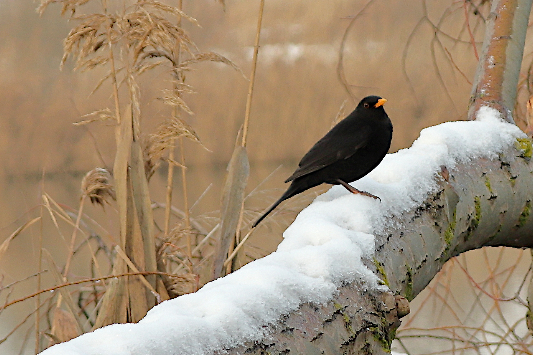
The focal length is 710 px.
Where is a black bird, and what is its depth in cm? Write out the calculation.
Pixel: (345, 152)
Edge pixels: (254, 227), (387, 116)
Size in pixels = √((387 − 254)² + (227 − 116)²) = 173 px
Real size ≈ 24.0 cm
Depth = focal length × real size / size in pixels = 710 × 24.0 / 173 = 98.5 cm
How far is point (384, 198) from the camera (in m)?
0.883
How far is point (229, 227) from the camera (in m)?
1.000
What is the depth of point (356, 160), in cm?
96.2
